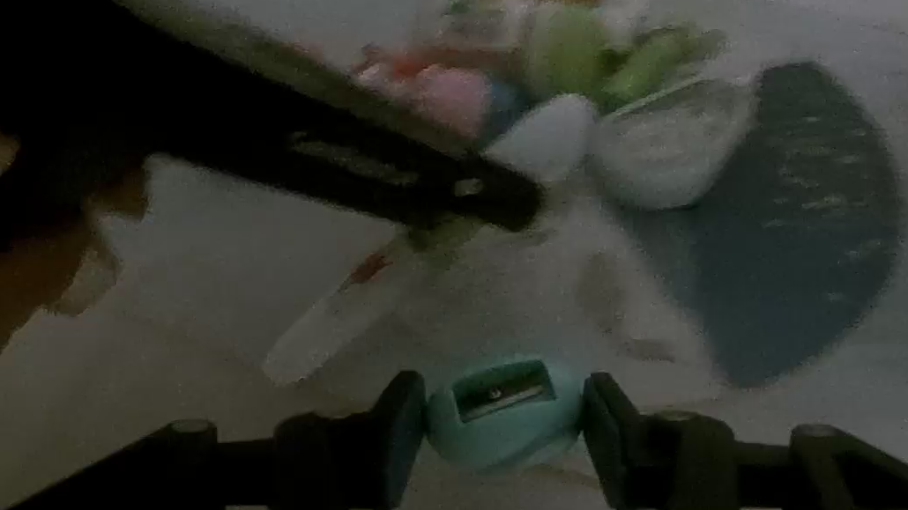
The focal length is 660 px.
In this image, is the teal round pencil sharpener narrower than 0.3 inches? no
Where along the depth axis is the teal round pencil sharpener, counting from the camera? The depth of the teal round pencil sharpener is 4.7 inches.
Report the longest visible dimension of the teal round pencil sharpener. Tip to tip, the teal round pencil sharpener measures about 1.2 inches.
